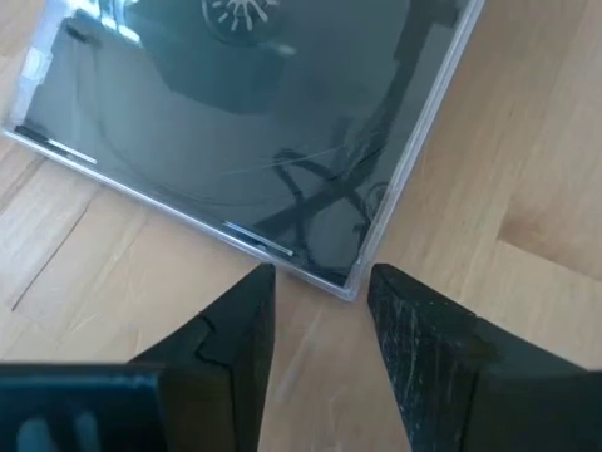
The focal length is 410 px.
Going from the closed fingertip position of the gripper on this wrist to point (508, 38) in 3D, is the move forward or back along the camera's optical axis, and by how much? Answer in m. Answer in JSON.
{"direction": "forward", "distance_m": 0.030}

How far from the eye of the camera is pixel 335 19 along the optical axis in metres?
0.118

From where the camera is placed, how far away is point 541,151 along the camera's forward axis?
0.121 meters

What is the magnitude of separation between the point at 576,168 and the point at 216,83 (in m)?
0.107

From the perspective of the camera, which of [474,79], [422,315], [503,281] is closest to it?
[422,315]

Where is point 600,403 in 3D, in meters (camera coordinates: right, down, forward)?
(0.030, 0.018, 0.041)

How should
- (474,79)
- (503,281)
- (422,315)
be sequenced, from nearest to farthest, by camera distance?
(422,315), (503,281), (474,79)

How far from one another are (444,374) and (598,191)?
80 millimetres

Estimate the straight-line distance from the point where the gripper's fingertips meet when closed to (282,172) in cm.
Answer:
3.6

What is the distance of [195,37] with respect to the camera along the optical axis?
124 millimetres

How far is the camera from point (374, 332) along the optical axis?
104mm

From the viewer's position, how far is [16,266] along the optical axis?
11.9cm

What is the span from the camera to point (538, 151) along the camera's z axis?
0.398 feet

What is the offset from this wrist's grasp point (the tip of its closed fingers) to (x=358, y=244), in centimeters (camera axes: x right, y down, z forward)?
(0.9, -1.3, 0.0)

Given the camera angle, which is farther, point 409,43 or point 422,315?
point 409,43

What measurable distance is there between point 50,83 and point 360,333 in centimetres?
12.7

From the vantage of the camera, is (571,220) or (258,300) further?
(571,220)

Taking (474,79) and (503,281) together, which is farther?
(474,79)

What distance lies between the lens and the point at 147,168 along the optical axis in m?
0.122

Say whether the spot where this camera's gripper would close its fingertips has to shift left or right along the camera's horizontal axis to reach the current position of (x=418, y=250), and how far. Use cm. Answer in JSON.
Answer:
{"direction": "right", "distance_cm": 2.6}

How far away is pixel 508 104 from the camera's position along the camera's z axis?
0.422ft

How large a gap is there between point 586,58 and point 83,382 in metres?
0.163

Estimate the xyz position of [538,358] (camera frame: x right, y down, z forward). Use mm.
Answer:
(37, 21, 64)

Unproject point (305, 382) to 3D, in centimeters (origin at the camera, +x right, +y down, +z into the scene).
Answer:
(0.1, 3.9, 10.1)

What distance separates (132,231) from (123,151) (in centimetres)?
2.6

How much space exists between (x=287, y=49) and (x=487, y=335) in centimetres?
9.2

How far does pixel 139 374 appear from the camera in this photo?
0.034 meters
